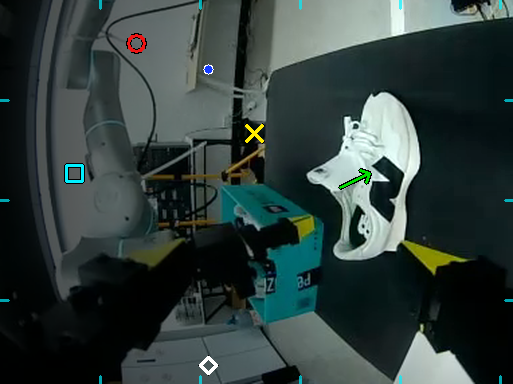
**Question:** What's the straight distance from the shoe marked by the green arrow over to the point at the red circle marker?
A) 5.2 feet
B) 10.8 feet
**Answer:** B)

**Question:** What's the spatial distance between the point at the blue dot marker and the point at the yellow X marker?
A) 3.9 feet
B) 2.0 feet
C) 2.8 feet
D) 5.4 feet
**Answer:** A)

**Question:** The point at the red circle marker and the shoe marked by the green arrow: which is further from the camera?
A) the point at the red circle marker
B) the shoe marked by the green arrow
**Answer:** A)

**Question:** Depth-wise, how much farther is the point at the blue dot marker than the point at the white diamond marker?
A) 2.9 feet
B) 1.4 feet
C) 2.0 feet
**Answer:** B)

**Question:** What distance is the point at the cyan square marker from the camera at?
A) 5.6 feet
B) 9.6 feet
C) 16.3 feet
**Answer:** B)

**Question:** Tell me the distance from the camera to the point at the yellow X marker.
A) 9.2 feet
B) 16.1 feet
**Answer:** A)

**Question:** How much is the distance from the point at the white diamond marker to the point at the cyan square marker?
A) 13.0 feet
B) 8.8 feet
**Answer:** B)

